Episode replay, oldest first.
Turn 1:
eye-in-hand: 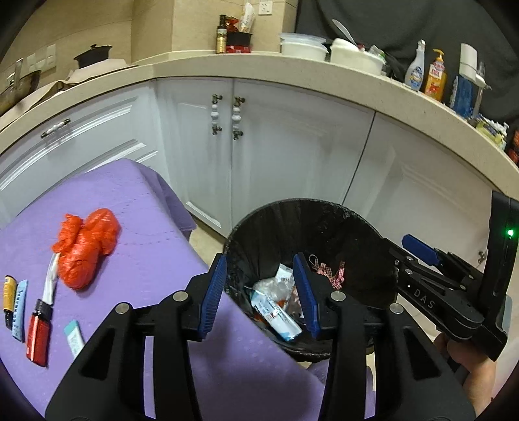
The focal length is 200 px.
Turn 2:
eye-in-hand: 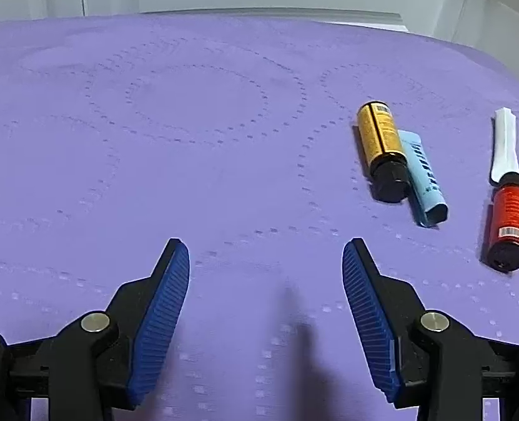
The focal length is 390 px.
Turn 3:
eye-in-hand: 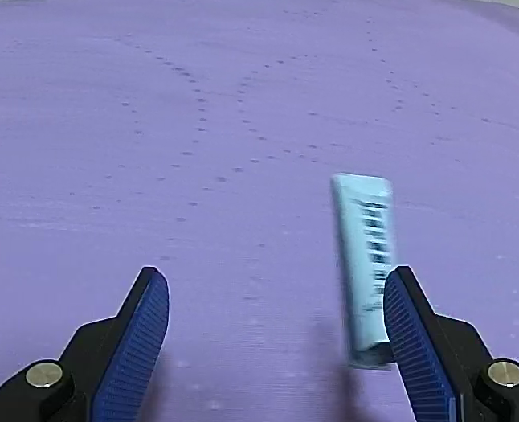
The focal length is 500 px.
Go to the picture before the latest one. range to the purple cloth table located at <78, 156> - 21 centimetres
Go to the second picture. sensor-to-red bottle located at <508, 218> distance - 18 centimetres
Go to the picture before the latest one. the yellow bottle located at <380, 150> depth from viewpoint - 21 centimetres
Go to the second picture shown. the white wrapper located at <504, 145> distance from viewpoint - 24 centimetres
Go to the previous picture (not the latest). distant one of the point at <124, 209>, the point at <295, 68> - the point at <295, 68>
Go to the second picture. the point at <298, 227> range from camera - 19 centimetres
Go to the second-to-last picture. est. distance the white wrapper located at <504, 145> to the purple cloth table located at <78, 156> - 29 centimetres
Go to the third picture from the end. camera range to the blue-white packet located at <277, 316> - 30 centimetres
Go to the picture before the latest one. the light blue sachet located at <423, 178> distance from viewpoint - 21 centimetres
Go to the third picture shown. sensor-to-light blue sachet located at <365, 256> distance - 17 centimetres
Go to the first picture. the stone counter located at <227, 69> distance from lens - 39 centimetres
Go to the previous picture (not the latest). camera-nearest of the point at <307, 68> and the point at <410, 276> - the point at <410, 276>
